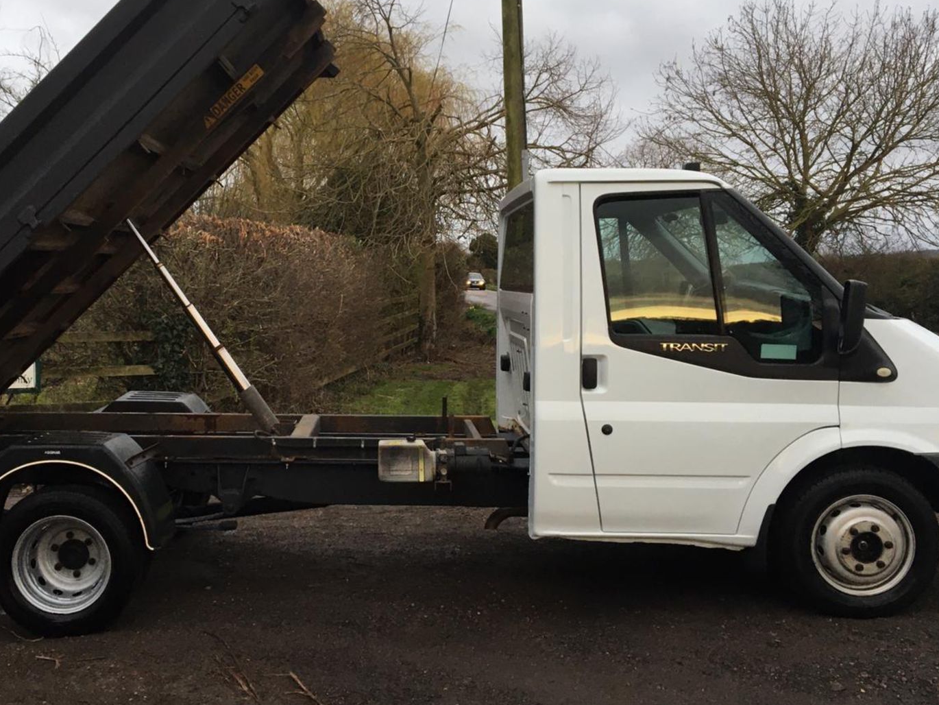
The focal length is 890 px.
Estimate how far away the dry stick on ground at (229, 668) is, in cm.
399.0
